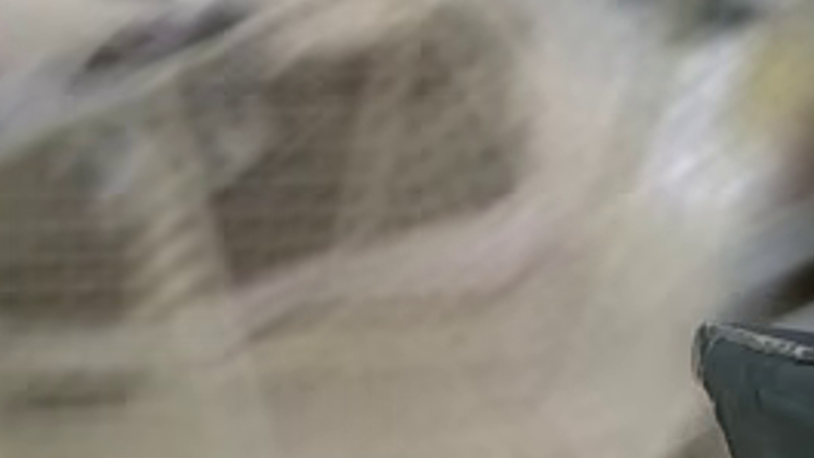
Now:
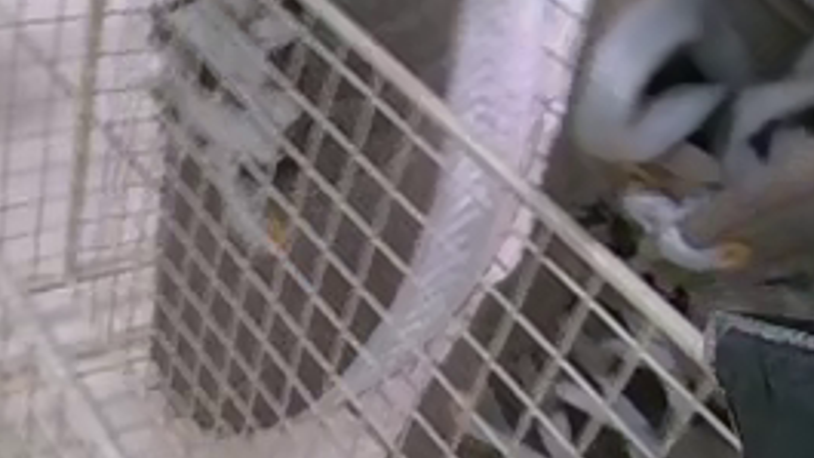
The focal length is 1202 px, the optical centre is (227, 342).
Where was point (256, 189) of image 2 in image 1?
moved
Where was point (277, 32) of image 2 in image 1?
moved
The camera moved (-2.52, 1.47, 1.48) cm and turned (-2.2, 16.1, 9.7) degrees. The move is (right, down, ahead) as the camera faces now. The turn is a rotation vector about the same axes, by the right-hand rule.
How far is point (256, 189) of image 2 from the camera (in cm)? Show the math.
Match in image 1: it moved, so can't triangulate
Depth ≈ 27.2 cm
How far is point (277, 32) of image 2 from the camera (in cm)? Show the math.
Match in image 1: it moved, so can't triangulate
Depth ≈ 25.0 cm
